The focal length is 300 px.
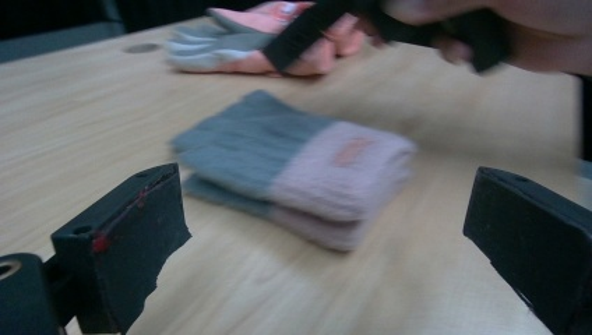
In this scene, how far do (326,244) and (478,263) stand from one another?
3.13 inches

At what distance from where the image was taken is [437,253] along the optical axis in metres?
0.160

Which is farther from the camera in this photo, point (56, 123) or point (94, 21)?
point (94, 21)

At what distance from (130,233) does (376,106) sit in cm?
26.3

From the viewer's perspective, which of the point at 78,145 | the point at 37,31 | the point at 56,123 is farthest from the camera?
the point at 37,31

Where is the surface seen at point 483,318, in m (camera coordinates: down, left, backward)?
(0.068, -0.084, -0.133)

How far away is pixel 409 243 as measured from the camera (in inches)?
6.51

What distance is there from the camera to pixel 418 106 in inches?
11.53

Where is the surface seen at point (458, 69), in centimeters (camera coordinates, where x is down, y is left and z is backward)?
(-12.3, -20.6, -37.7)

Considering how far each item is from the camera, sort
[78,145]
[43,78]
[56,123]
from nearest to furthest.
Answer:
[78,145]
[56,123]
[43,78]

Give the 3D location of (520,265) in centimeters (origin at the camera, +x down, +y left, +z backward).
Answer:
(2.5, -5.7, -7.6)

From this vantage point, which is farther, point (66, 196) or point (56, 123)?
point (56, 123)

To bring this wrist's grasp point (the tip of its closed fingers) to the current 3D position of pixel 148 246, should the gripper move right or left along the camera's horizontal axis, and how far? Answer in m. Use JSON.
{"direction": "left", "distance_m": 0.047}

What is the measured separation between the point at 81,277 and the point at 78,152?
0.216 m

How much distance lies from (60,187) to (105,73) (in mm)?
219

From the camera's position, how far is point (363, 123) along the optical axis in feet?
0.873

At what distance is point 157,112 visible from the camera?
28.3cm

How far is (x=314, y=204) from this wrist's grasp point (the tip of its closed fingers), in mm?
46

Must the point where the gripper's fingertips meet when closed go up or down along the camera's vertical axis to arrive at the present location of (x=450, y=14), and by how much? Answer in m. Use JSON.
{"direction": "up", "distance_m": 0.096}

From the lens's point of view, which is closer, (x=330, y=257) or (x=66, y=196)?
(x=330, y=257)

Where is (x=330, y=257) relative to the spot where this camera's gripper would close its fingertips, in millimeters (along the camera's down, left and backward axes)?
(41, -8, -45)

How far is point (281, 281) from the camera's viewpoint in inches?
5.77

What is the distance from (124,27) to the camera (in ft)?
4.907

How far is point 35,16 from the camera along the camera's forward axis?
1.214 m

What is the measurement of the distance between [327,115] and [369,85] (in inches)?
3.40

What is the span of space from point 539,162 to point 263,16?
326mm

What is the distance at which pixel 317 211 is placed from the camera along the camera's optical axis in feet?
0.512
